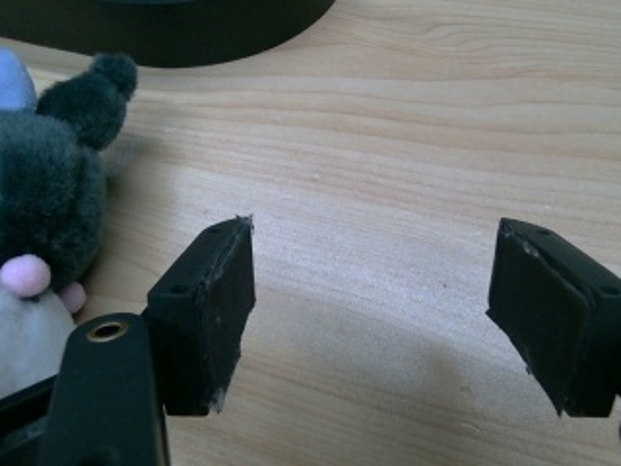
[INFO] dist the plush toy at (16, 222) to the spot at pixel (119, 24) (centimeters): 10.8
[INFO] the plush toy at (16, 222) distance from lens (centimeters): 10.6
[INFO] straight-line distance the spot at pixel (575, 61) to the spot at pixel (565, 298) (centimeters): 15.5
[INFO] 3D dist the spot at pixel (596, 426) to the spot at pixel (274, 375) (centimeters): 9.0
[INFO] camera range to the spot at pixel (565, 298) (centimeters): 7.2
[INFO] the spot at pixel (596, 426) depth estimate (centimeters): 10.9
